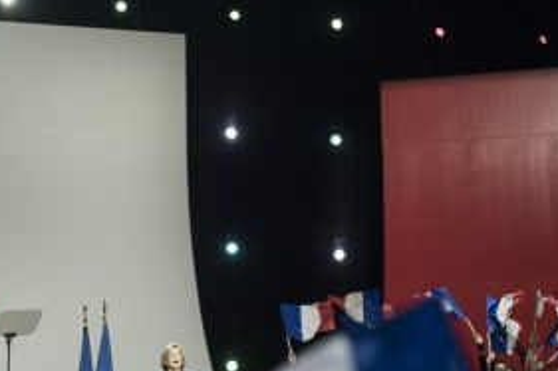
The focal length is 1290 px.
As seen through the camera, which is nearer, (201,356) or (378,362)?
(378,362)

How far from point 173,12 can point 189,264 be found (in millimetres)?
2857

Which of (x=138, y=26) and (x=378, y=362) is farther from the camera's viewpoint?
(x=138, y=26)

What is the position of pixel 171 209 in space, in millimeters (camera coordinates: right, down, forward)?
(-1163, 259, 13950)

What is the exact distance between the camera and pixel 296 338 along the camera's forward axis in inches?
495

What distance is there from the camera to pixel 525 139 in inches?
582

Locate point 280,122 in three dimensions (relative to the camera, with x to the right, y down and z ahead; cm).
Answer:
(2, -71, 1447)

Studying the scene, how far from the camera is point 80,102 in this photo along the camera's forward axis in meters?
14.0

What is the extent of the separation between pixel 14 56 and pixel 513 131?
5631mm

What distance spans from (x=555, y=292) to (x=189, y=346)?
4018mm

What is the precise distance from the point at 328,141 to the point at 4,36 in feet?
12.4

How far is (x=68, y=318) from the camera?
13.2m

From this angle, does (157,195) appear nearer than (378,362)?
No

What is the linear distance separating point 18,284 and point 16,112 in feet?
6.27

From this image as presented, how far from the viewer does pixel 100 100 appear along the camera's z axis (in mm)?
14042

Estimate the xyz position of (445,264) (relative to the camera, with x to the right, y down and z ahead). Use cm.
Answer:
(185, 88, 1455)

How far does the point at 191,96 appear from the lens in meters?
14.3

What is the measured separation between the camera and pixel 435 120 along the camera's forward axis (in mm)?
14860

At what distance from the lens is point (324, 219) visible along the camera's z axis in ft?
47.3

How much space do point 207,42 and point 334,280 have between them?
9.84 feet

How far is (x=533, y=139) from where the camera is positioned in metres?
14.8
